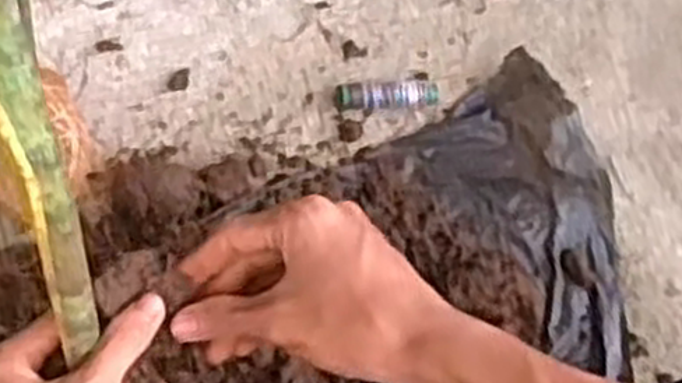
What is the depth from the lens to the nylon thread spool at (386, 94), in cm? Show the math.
Edge pixels: (333, 100), (439, 93)
Actual size across the line of sight ≈ 6.7 cm
Size in the image = √((439 − 333)² + (100 − 93)²) = 106 px
Focal length ≈ 1090 px
Distance from the camera = focal length × actual size / size in the image = 1090 × 6.7 / 106 = 68.9 cm
